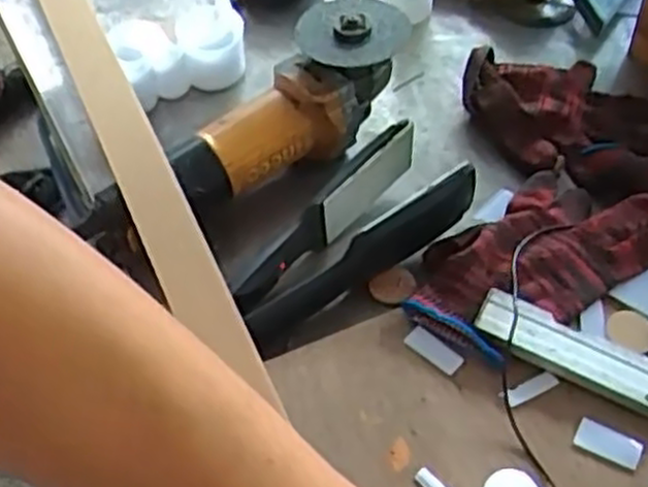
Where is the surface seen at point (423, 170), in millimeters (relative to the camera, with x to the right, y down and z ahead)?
(84, -61, 683)

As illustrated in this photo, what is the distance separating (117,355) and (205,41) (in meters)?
0.501

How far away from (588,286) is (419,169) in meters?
0.185

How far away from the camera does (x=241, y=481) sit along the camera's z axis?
0.854ft

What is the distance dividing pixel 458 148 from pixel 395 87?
83 millimetres

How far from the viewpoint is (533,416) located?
49.7cm

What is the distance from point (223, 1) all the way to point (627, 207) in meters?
0.398

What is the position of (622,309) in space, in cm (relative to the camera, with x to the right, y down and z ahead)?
(20.7, 4.6, 55.4)

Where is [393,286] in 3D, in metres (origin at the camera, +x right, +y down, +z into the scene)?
(0.051, 0.032, 0.588)

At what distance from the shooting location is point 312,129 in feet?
2.045

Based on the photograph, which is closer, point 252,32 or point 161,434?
point 161,434

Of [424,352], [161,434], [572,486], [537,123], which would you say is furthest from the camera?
[537,123]

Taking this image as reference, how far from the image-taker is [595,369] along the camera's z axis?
0.505m

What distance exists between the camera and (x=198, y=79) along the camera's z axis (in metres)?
0.714

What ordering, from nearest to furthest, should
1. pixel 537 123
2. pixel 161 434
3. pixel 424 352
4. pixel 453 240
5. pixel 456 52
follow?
pixel 161 434 < pixel 424 352 < pixel 453 240 < pixel 537 123 < pixel 456 52

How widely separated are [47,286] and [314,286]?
0.317 m

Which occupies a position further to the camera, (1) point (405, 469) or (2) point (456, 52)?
(2) point (456, 52)

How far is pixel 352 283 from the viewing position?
56.7cm

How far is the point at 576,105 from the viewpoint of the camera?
2.307ft

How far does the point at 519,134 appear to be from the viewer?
0.680 metres

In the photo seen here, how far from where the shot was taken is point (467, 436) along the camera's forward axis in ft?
1.602

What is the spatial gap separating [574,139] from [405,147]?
160 millimetres

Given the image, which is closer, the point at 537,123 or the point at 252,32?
the point at 537,123
